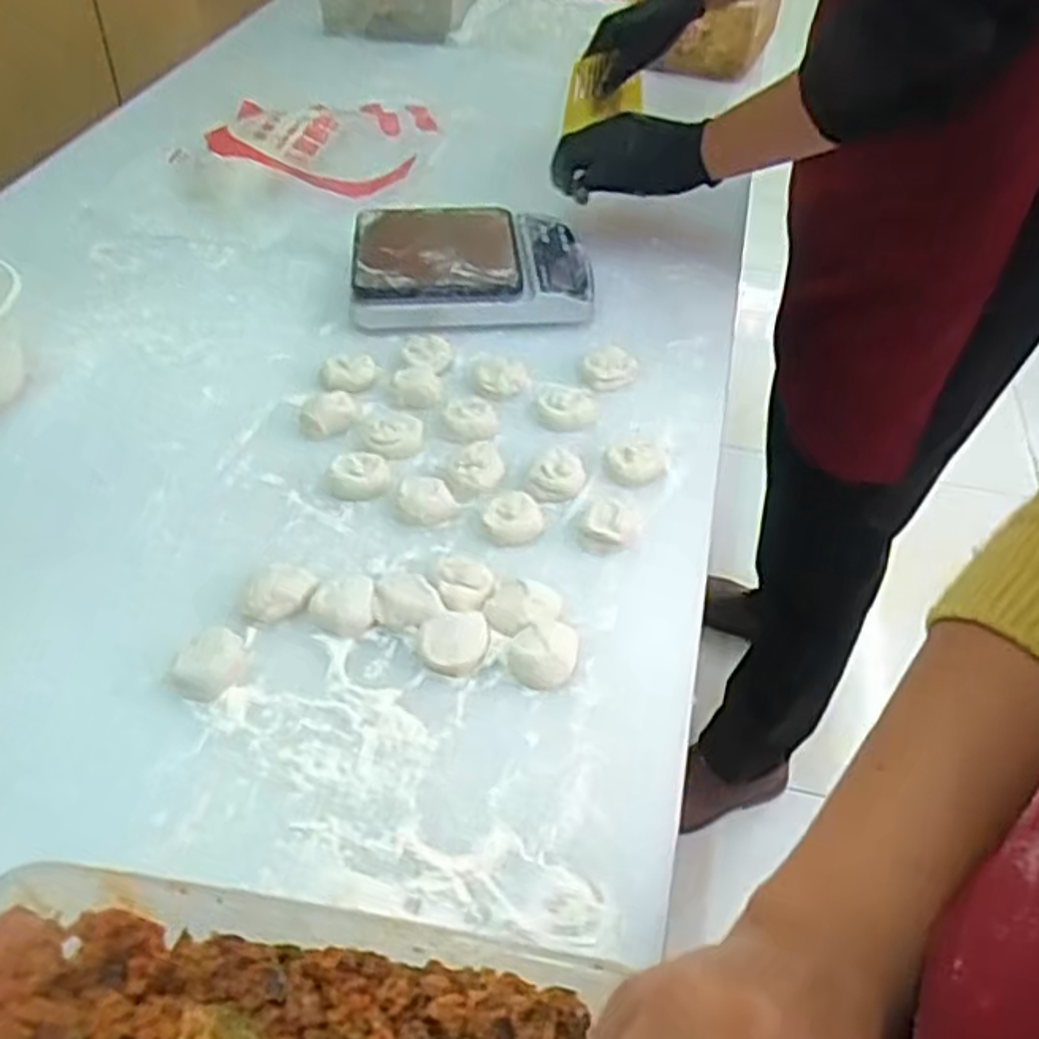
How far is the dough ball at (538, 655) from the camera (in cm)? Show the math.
Endpoints: (505, 654), (579, 654)
Actual span ≈ 4.5 cm
Span in the image = 579 - 505 = 74 px
Focal length ≈ 930 px
Distance = focal length · actual span / span in the image = 930 · 4.5 / 74 = 56.6 cm
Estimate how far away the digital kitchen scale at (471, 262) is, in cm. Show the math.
Endpoints: (351, 272), (591, 267)
Actual span ≈ 22.7 cm
Span in the image = √((591 - 351)² + (272 - 267)²) = 240 px
Distance = focal length · actual span / span in the image = 930 · 22.7 / 240 = 88.0 cm
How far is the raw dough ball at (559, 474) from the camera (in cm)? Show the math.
Endpoints: (525, 478), (587, 477)
Actual span ≈ 4.6 cm
Span in the image = √((587 - 525)² + (478 - 477)²) = 62 px
Distance = focal length · actual span / span in the image = 930 · 4.6 / 62 = 69.0 cm
